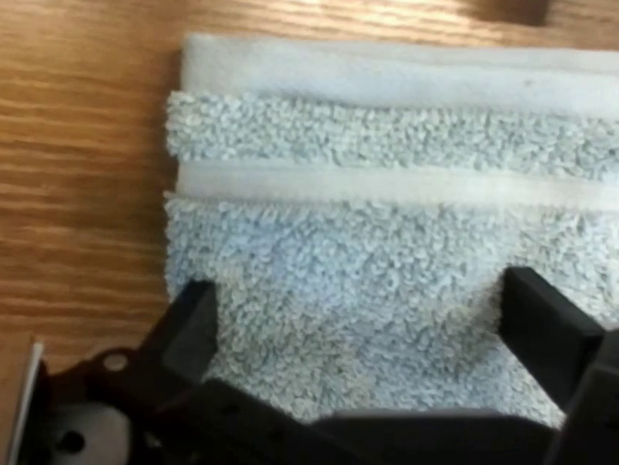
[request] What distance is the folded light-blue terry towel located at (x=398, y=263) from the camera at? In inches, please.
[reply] 5.9 inches
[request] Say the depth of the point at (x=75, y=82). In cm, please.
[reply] 13.5 centimetres
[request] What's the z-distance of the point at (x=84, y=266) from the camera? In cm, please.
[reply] 14.6 centimetres
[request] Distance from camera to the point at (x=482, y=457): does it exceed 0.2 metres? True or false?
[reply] False
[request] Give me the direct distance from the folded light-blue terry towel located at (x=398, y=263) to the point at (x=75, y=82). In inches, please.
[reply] 3.8 inches
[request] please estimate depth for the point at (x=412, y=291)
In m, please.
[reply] 0.152 metres
